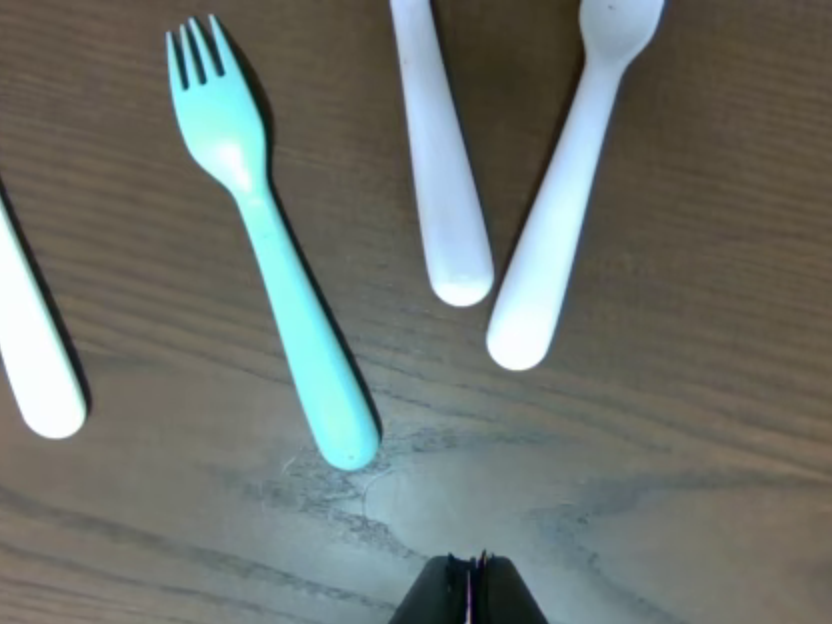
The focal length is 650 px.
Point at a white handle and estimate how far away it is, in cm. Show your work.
Position in the image: (453, 231)
Endpoints: (413, 156), (464, 147)
Span in pixels = sqrt((464 - 413)^2 + (156 - 147)^2) = 52 px
Physical span ≈ 1.7 cm
Distance = focal length * physical span / span in pixels = 650 * 1.7 / 52 = 21.2 cm
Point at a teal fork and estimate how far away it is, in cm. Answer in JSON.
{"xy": [219, 117], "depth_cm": 20.7}
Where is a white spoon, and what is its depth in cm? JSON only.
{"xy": [539, 289], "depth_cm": 22.2}
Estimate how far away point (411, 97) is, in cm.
21.0
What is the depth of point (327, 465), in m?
0.239
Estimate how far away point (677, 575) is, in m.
0.247
